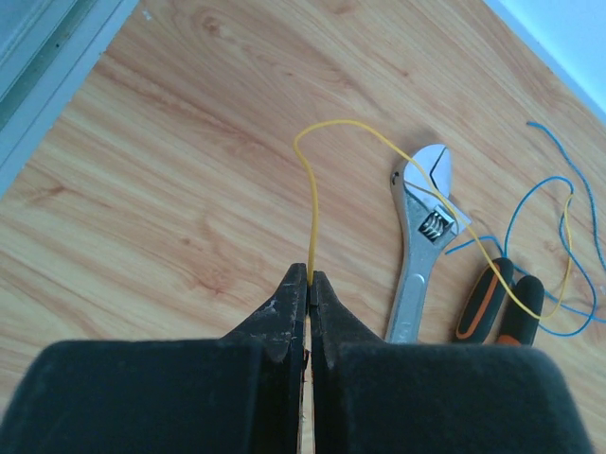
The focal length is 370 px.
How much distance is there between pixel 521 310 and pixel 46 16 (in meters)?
0.35

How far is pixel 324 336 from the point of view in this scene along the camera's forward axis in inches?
3.17

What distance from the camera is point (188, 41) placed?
0.679 ft

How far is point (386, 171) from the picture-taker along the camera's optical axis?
0.826 feet

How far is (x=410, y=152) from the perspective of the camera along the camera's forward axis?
25.9 centimetres

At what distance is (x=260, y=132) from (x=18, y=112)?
12.3 cm

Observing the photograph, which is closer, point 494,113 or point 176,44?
point 176,44

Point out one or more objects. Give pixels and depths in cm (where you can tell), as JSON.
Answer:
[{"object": "thin yellow wire", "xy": [314, 197]}, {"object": "wrench", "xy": [421, 246], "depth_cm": 25.0}, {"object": "thin blue wire", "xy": [561, 236]}, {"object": "pliers", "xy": [497, 303], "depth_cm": 25.7}]

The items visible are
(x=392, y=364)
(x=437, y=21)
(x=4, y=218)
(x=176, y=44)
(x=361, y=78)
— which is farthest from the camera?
(x=437, y=21)

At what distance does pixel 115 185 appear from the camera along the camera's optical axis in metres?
0.19

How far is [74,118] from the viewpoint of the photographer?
0.19m

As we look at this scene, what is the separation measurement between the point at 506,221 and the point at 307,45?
0.20 meters

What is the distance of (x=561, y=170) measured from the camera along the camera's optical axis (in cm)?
31.3

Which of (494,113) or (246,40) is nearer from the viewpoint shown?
(246,40)

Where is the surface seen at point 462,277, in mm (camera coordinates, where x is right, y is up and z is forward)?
(115, -35, 275)

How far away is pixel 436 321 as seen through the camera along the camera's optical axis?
0.27 m

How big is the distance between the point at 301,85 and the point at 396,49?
0.255 ft

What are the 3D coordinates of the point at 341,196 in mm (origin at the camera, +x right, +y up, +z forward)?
(21, 22, 240)
